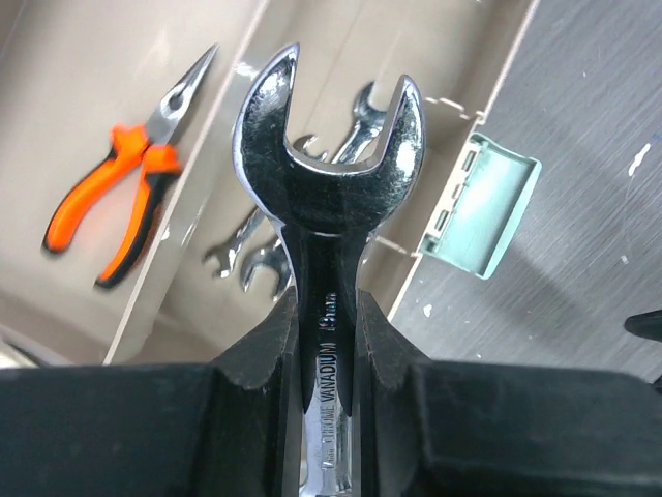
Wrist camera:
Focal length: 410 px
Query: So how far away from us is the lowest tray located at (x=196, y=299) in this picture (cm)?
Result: 38.0 centimetres
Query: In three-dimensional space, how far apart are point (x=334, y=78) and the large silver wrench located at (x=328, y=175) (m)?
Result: 0.297 metres
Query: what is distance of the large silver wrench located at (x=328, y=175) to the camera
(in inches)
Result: 4.0 inches
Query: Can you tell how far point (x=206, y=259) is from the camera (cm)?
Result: 37.9 centimetres
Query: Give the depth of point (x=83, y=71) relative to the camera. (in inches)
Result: 9.9 inches
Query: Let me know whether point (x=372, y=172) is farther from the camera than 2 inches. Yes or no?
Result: yes
